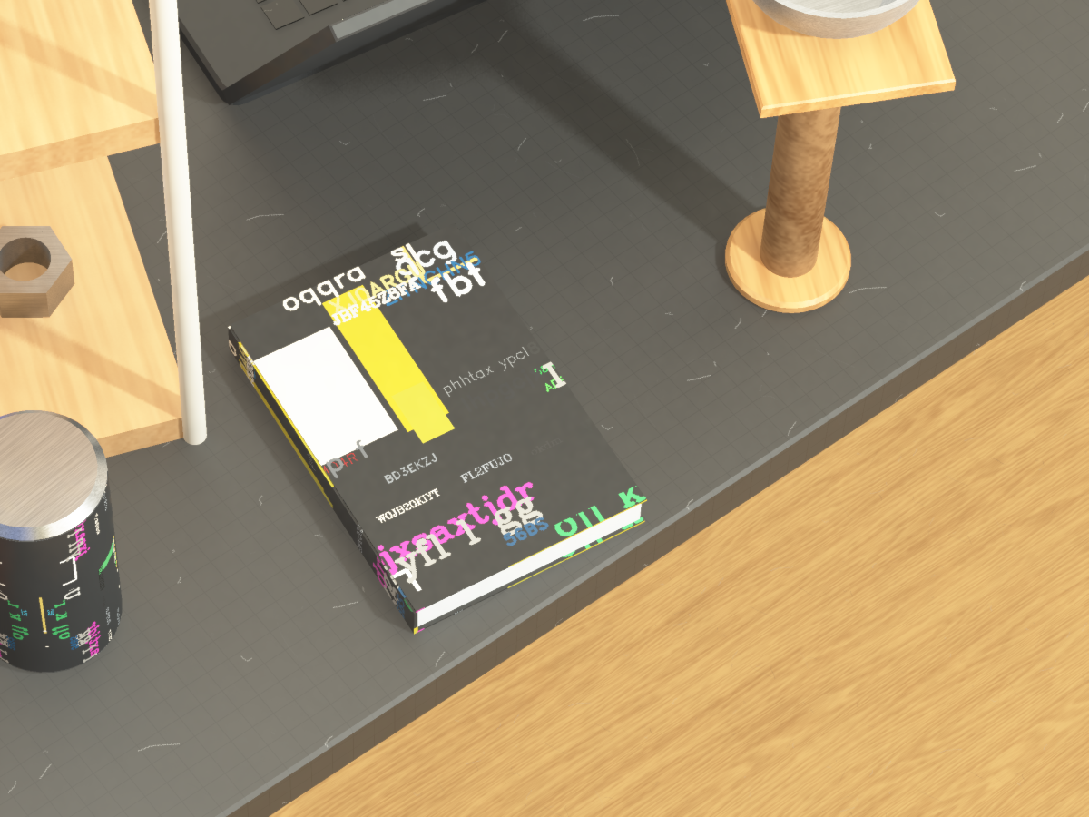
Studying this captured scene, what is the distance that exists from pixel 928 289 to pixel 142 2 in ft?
1.38

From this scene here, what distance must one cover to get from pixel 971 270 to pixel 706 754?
0.91 metres

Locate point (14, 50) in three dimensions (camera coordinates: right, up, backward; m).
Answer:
(-0.222, 0.150, -1.666)

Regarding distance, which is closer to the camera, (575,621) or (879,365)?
(879,365)

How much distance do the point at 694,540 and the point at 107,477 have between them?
1.21 m

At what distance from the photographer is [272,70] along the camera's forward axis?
1.86m

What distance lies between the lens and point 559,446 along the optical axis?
1836 millimetres

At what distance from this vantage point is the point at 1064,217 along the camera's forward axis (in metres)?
1.94

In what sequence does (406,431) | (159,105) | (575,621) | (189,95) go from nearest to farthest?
(159,105), (406,431), (189,95), (575,621)

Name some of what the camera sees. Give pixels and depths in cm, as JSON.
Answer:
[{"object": "nut", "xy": [39, 289], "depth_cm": 185.2}]

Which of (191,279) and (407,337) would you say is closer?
(191,279)

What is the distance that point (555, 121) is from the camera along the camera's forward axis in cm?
196.3

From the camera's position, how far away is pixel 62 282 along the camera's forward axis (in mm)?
1864

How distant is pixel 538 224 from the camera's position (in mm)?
1929

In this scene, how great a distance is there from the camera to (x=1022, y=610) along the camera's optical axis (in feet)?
9.34

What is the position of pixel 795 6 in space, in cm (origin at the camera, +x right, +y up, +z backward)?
(10.7, 17.1, -169.1)

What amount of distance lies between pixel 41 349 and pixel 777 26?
384 mm

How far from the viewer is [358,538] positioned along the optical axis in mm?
1817
